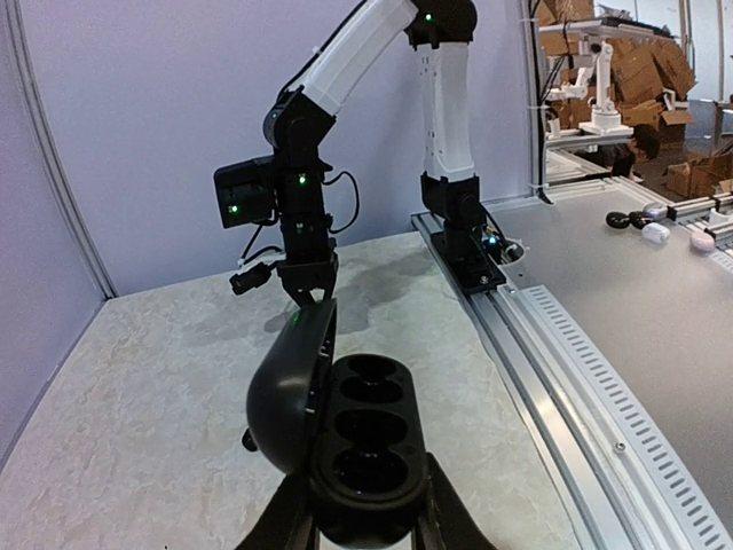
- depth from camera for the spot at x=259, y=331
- Roughly 56.1 cm.
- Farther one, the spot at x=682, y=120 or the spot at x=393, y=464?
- The spot at x=682, y=120 sits farther back.
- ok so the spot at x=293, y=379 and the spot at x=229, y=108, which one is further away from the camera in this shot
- The spot at x=229, y=108 is deeper.
